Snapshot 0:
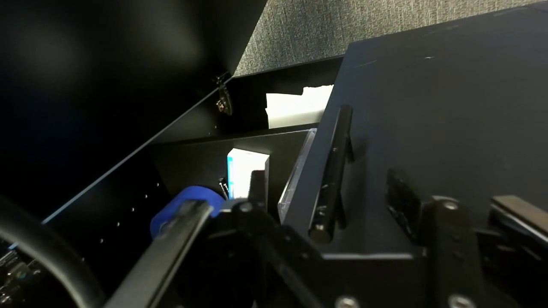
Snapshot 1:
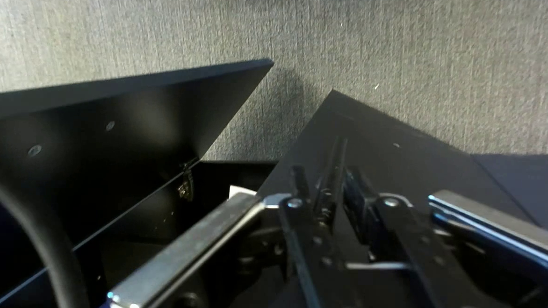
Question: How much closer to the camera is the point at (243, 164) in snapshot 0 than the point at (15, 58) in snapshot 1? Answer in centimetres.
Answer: 62 cm

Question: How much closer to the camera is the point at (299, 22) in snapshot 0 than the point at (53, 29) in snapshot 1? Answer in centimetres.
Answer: 18 cm

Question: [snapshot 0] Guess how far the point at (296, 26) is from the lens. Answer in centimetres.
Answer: roughly 83 cm

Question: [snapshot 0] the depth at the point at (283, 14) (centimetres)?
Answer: roughly 82 cm

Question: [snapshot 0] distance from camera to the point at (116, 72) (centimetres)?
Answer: roughly 43 cm

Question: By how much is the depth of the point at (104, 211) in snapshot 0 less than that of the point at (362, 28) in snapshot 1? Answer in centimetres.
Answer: 38 cm

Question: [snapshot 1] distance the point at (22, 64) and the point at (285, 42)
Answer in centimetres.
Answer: roughly 85 cm

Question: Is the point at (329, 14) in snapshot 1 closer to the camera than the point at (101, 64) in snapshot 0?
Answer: nope

